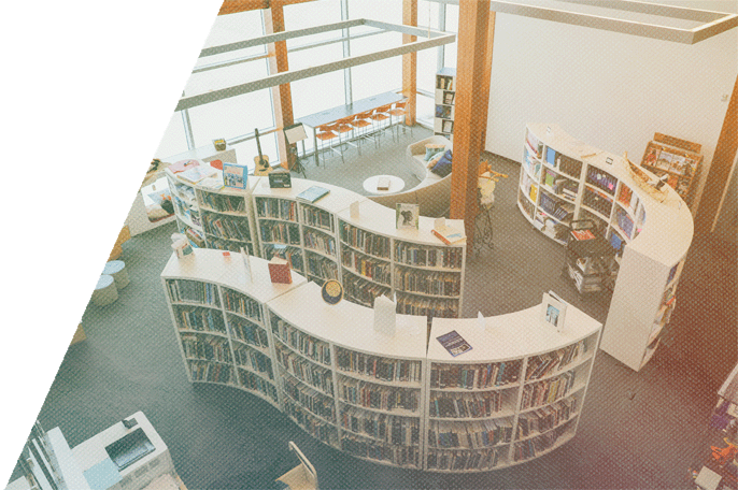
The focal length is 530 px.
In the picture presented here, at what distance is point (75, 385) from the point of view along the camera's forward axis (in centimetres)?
730

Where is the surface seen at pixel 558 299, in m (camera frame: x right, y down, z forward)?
(1.92, 0.55, 5.40)

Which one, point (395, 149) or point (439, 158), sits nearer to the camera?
point (439, 158)

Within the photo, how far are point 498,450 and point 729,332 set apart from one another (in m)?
4.31

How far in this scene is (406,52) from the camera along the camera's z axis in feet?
24.8

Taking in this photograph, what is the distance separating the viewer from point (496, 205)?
444 inches

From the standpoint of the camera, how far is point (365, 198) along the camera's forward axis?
820cm

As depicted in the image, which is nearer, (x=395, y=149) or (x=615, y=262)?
(x=615, y=262)

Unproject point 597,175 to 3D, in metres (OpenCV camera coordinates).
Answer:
(3.83, -1.16, 8.95)

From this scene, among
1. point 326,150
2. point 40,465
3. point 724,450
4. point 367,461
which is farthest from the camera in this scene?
point 326,150

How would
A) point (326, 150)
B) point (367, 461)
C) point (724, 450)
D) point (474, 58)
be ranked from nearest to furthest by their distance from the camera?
point (724, 450) < point (367, 461) < point (474, 58) < point (326, 150)

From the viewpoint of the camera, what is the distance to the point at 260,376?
680 centimetres

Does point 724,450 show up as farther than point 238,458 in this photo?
No

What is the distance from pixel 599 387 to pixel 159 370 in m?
5.96

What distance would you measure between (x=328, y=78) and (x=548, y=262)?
7915 mm

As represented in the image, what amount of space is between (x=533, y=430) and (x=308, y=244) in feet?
14.4

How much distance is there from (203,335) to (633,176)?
6786 millimetres

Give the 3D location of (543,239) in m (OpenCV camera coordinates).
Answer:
(3.33, -0.11, 10.16)

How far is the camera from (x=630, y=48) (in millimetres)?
9836

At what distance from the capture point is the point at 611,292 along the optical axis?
858cm

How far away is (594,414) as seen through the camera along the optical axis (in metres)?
6.57

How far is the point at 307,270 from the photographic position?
347 inches

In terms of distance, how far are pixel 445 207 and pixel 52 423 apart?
23.9 feet
